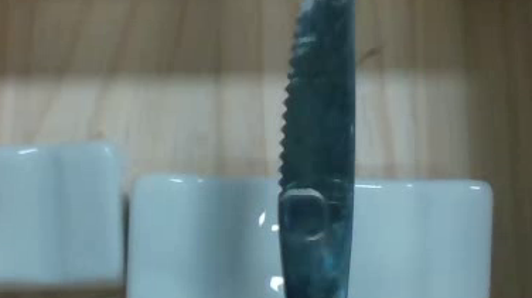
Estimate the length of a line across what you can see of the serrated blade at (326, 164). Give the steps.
Actual size ≈ 1.4 cm
Endpoints: (282, 163), (353, 166)
Size in the image = √((353 − 282)² + (166 − 163)²) = 71 px
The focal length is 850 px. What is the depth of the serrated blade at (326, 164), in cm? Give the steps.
Depth = focal length × actual size ÷ size in the image = 850 × 1.4 ÷ 71 = 16.8 cm
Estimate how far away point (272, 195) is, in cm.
25.7
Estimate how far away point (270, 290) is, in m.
0.255
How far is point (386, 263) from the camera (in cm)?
25.3
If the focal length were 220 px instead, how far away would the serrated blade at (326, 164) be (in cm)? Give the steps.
Depth = focal length × actual size ÷ size in the image = 220 × 1.4 ÷ 71 = 4.3 cm
